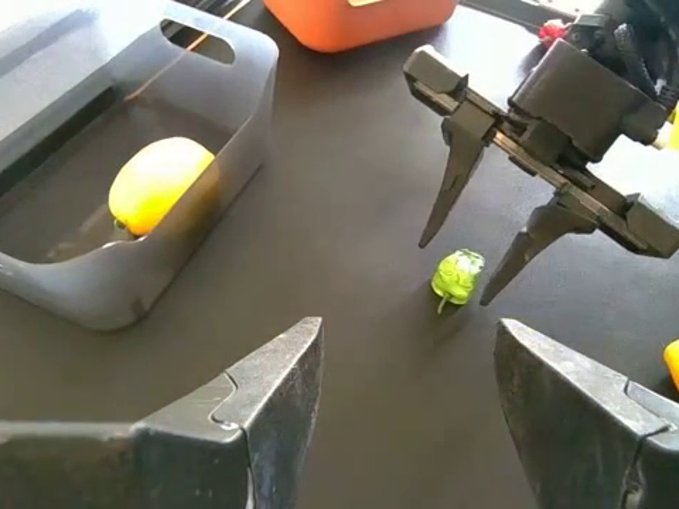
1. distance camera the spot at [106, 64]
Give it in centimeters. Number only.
33.2
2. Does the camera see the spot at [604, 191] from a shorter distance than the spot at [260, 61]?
yes
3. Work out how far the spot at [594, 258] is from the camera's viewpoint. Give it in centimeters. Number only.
32.5
